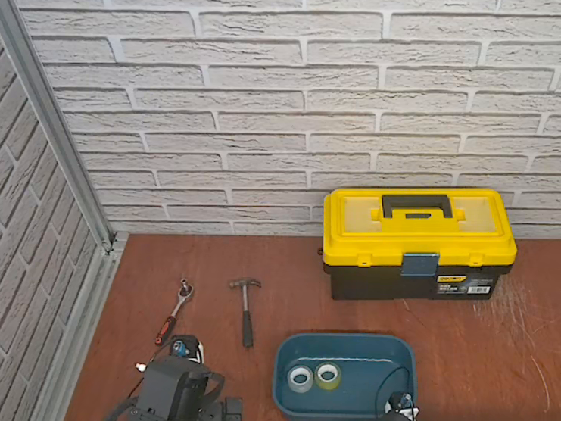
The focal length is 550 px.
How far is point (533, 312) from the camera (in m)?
1.109
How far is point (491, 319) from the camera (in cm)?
109.2
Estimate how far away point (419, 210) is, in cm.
104.0
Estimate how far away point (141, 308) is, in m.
1.106
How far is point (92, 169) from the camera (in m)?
1.126
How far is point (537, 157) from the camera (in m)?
1.113
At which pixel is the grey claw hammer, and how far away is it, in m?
(245, 285), 1.140 m
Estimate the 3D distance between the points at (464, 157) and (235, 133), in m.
0.457
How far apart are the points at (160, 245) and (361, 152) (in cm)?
49.0
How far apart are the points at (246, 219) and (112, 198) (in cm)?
28.9
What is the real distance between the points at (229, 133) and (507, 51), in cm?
52.8
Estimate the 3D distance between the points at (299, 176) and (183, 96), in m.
0.271
